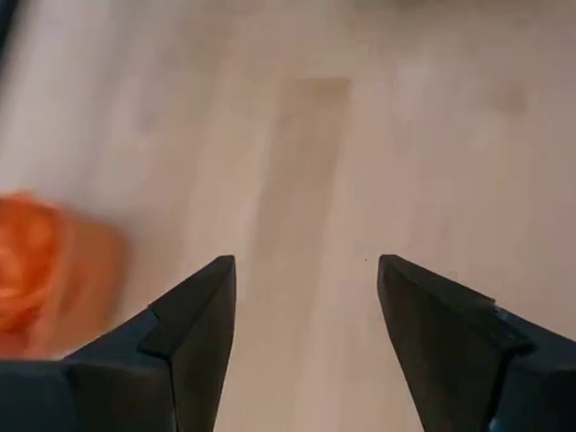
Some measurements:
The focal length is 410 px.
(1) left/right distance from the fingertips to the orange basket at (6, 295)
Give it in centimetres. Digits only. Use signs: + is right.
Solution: -18.5
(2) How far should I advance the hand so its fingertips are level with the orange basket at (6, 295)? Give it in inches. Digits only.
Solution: 5.3
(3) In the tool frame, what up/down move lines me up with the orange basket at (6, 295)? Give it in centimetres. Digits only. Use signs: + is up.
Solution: -9.0
